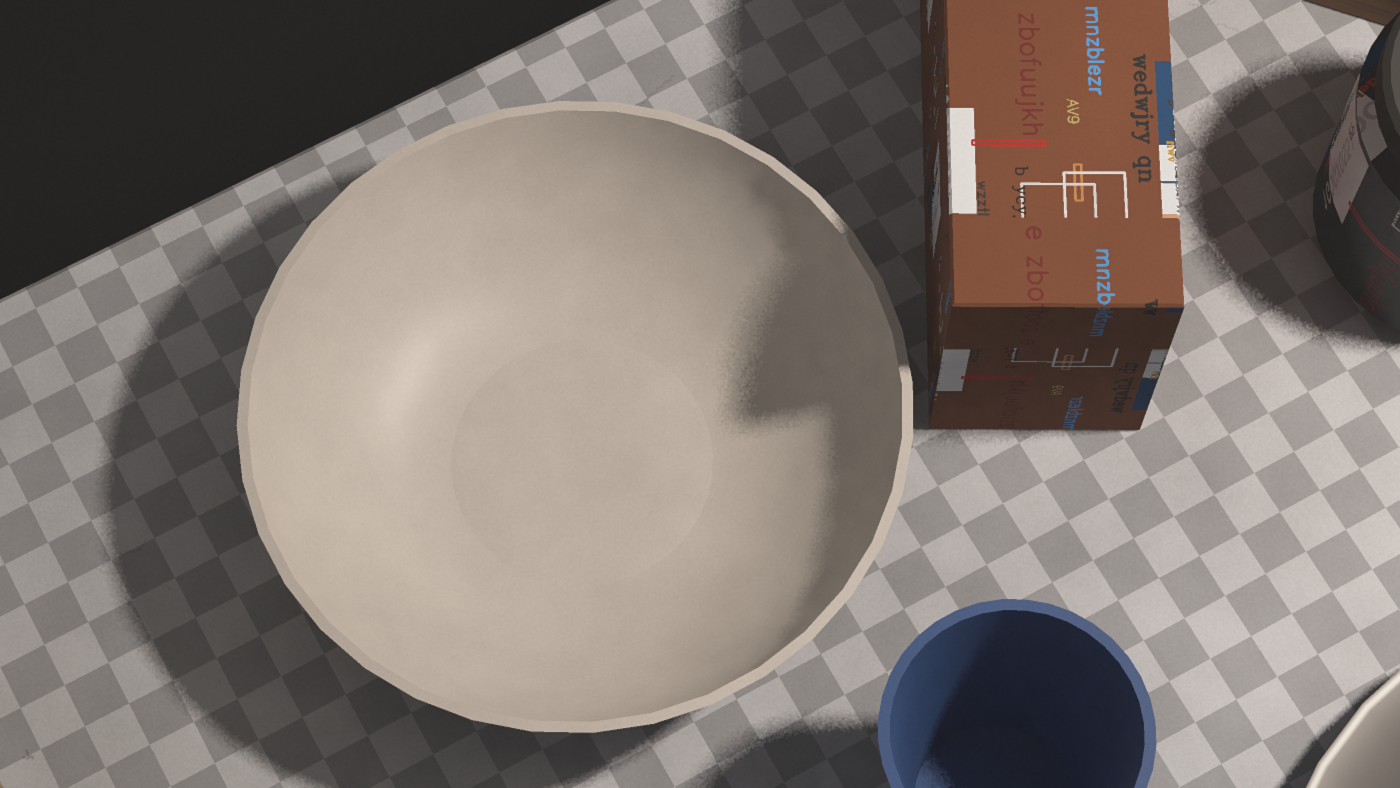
Prompt: What's the distance to the bowl at (575, 416) from the camera position, in centimeters? Just the number.
Response: 90.8

Prompt: What's the distance to point (897, 373) from the camera position, in centimeters? Just the number.
Response: 86.4

Prompt: What's the distance to point (260, 111) from the camera position, in centimeters? Just the number.
Response: 195.7

Prompt: What's the distance to point (661, 436) from the camera position, in centimeters? Just the number.
Response: 90.5

Prompt: What's the distance to point (544, 26) from the camera position, in centimeters? Just the number.
Response: 197.7

Prompt: What's the distance to point (388, 723) from the camera position, in centimeters? Just the number.
Response: 87.9

